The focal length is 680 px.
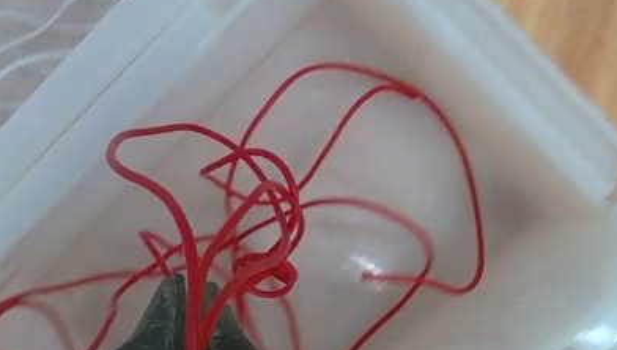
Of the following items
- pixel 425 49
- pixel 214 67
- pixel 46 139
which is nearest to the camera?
pixel 46 139

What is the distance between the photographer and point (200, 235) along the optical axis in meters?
0.229

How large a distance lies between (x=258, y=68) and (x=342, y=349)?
0.323ft

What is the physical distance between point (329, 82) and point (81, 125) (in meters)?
0.098

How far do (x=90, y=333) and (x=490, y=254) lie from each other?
138 millimetres

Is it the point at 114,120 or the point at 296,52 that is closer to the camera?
the point at 114,120

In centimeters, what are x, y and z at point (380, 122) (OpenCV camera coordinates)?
(2.2, -1.7, 23.2)

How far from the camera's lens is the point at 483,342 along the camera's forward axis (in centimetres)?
17.6

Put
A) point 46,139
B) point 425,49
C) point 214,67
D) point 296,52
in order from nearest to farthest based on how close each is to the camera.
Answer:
point 46,139 → point 214,67 → point 425,49 → point 296,52

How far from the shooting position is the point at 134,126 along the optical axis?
15.9cm

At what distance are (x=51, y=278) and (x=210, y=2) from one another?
12.6 centimetres

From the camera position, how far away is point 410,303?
23.1cm

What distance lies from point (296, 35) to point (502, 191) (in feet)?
0.275

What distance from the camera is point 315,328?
0.233 meters

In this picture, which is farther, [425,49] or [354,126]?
[354,126]

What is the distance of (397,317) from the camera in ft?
0.755

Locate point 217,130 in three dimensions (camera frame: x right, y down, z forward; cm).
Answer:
(-3.1, -1.5, 22.9)

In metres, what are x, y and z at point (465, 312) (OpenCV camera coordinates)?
(0.044, 0.040, 0.204)

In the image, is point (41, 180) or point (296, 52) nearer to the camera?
point (41, 180)

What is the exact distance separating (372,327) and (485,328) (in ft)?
0.180

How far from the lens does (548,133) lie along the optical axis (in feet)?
0.627

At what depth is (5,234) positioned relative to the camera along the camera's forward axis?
15.5 cm

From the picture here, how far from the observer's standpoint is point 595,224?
7.46 inches
